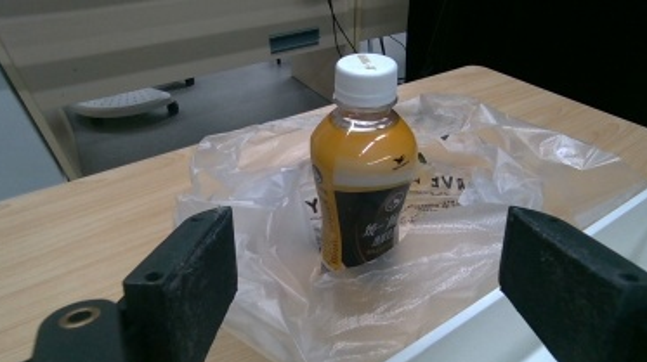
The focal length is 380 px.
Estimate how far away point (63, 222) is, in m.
0.34
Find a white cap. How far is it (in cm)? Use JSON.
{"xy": [365, 70], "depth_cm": 17.3}
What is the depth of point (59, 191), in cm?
37.9
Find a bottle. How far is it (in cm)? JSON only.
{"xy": [361, 139], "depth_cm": 18.5}
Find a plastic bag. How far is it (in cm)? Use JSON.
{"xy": [328, 323], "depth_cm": 16.8}
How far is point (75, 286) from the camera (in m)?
0.29
